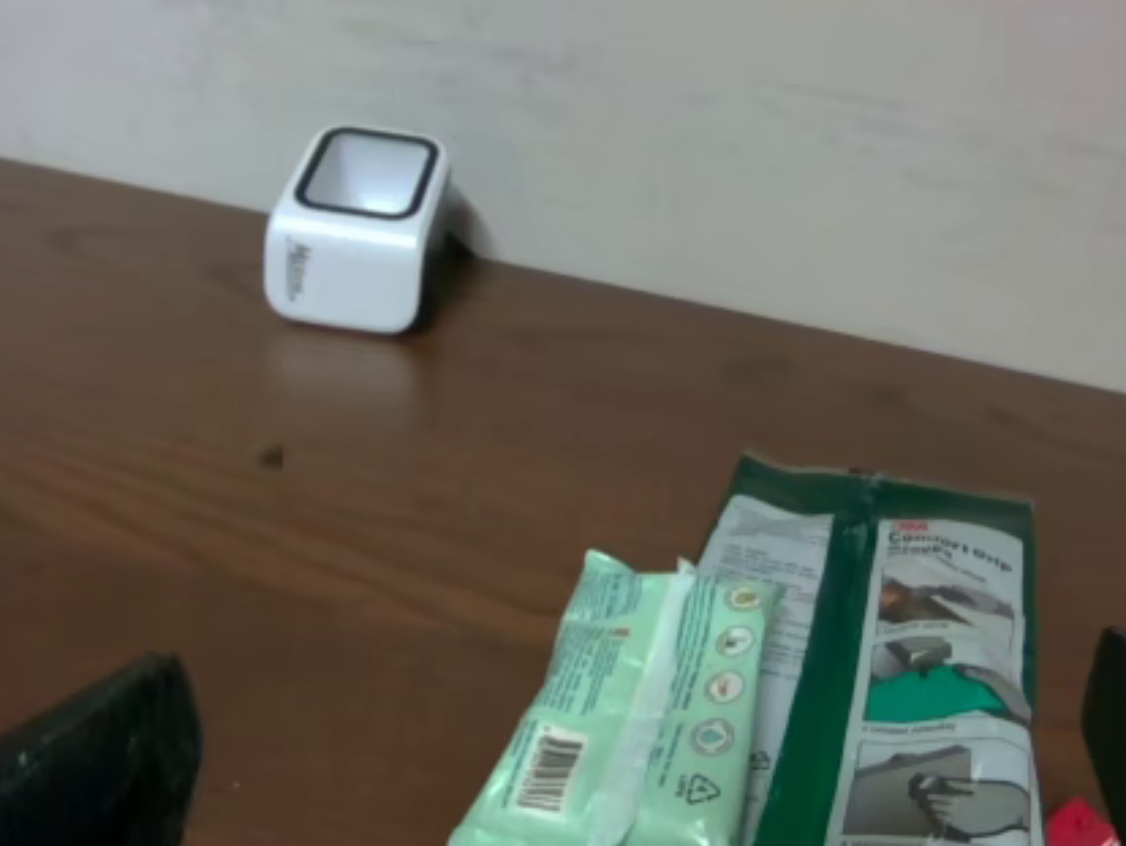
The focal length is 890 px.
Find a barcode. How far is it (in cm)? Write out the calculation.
Position in the image: (542, 790)
Edge pixels: (536, 810), (563, 733)
Size in pixels = √((563 - 536)² + (810 - 733)²) = 82 px
Actual size ≈ 2.3 cm
Depth = focal length × actual size / size in pixels = 890 × 2.3 / 82 = 25.0 cm
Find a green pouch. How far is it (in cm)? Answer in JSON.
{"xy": [893, 798], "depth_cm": 25.0}
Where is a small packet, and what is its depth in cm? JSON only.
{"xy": [605, 811], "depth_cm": 24.5}
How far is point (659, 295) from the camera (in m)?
0.629
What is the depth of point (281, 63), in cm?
59.3
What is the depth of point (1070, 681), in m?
0.355
